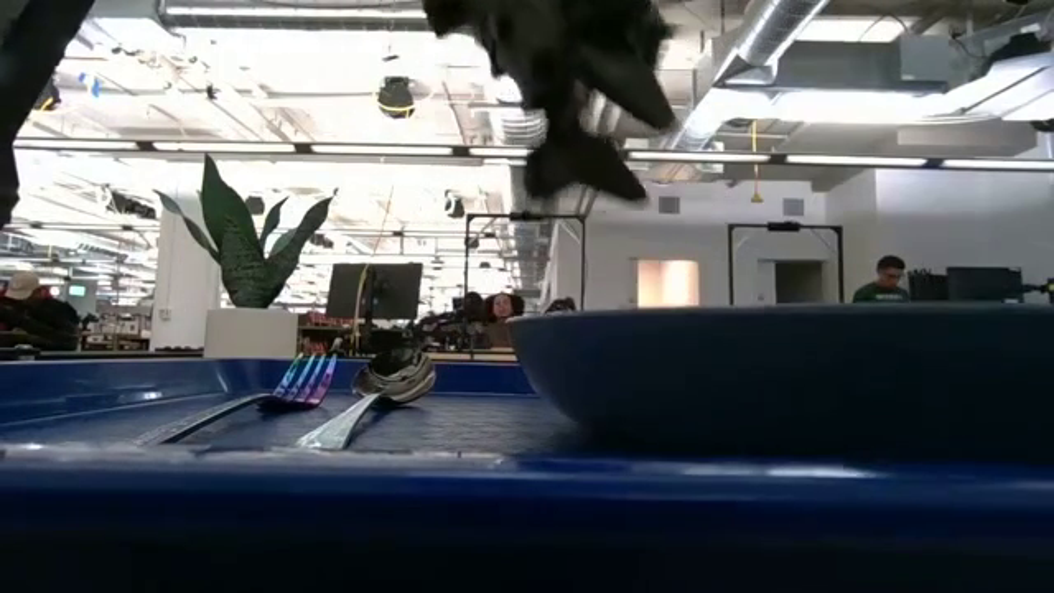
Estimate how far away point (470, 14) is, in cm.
37.3
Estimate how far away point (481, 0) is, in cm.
36.2
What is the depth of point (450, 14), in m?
0.40
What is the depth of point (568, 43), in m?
0.29
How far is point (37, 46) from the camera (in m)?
0.39
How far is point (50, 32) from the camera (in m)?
0.39
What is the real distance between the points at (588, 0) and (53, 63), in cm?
40.3
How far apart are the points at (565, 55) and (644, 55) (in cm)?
4.4
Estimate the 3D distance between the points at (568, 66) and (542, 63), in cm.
4.3
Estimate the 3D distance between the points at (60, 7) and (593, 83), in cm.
39.6
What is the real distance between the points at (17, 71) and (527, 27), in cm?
36.5
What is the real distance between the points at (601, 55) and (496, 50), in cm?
9.8
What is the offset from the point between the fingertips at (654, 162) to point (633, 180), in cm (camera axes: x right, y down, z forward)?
-0.7, 0.4, 2.9
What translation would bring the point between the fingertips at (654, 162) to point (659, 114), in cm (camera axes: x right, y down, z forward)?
-0.4, -1.9, -2.7
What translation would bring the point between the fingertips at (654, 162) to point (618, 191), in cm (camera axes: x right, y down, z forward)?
-1.6, 1.2, 2.8
